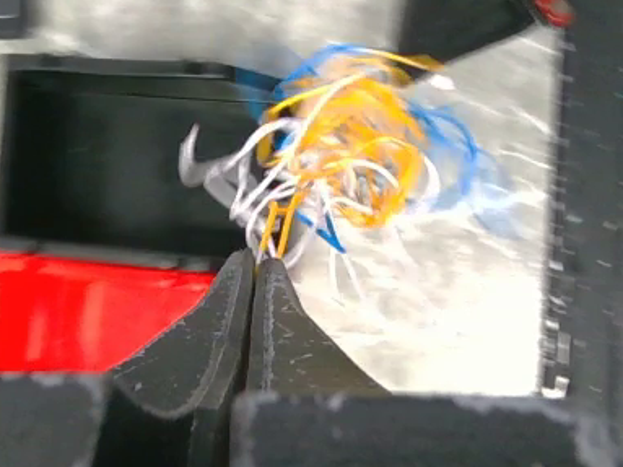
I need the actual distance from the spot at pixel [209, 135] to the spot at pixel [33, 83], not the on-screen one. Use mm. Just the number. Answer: 118
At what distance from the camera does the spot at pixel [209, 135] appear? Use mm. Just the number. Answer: 435
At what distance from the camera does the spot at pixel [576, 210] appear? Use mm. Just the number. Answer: 416
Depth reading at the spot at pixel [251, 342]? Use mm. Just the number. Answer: 94
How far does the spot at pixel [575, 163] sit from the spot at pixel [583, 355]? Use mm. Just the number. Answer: 124
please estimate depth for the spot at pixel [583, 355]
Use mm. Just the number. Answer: 421
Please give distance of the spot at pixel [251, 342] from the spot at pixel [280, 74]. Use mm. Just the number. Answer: 359
